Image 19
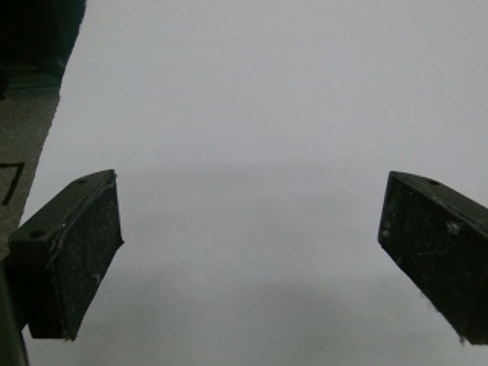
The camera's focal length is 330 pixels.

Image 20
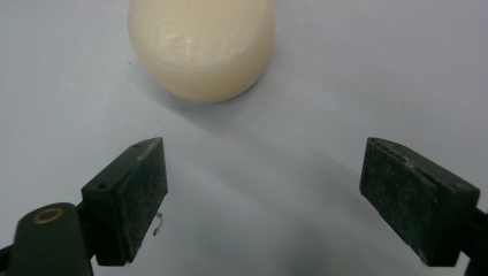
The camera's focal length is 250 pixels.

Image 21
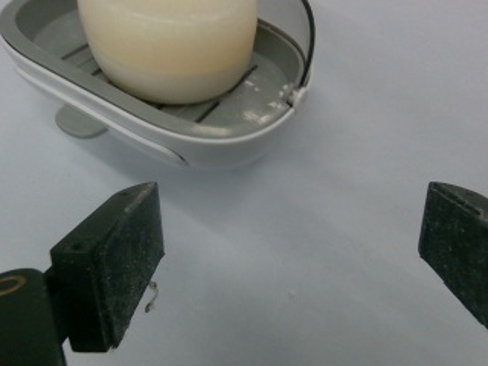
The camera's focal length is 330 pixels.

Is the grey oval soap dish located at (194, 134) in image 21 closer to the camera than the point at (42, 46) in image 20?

yes

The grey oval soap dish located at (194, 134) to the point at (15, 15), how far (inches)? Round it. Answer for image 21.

about 4 inches

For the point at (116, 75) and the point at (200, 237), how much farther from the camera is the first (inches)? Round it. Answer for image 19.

about 3 inches

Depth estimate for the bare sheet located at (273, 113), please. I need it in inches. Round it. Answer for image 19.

about 9 inches

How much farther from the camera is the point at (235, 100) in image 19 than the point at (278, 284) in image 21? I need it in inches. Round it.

3 inches

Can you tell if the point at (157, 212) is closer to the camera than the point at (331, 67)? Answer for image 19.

yes

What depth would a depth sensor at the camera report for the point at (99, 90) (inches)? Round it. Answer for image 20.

about 5 inches

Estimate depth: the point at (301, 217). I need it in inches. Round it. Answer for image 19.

about 7 inches

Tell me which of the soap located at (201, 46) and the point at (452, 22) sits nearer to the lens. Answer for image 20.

the soap located at (201, 46)

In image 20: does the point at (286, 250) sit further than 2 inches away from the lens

yes

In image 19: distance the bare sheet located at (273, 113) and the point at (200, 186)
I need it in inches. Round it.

about 3 inches

